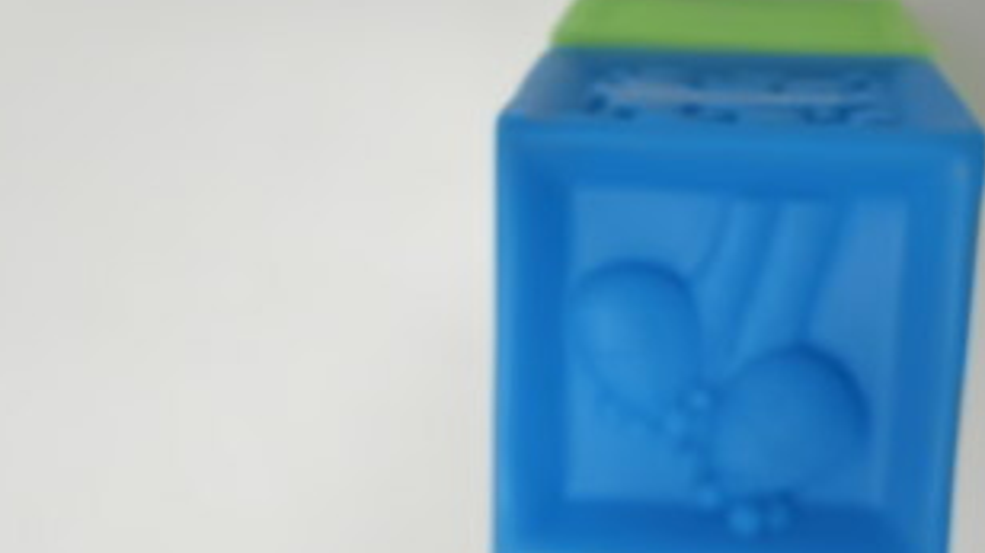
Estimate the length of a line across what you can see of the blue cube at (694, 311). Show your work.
Real size ≈ 5.2 cm
Endpoints: (500, 304), (966, 321)
Apparent size = √((966 − 500)² + (321 − 304)²) = 466 px
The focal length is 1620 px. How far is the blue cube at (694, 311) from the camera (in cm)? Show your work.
Depth = focal length × real size / apparent size = 1620 × 5.2 / 466 = 18.1 cm
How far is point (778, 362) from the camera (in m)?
0.18
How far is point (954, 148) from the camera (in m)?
0.17
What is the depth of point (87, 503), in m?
0.30
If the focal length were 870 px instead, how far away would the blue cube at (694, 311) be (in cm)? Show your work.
Depth = focal length × real size / apparent size = 870 × 5.2 / 466 = 9.7 cm
